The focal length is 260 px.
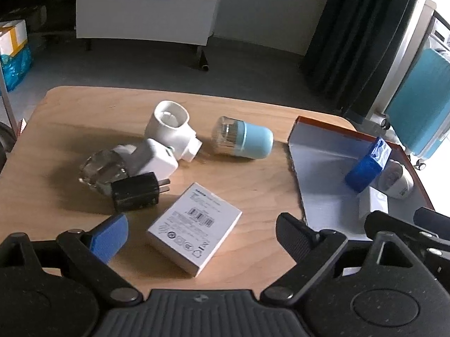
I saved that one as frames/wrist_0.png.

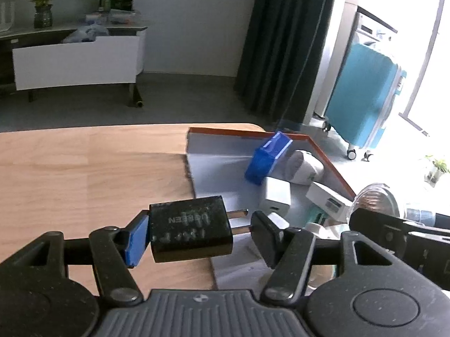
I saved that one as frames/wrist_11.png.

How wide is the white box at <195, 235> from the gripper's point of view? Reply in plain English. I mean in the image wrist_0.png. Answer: Best guess: 58 mm.
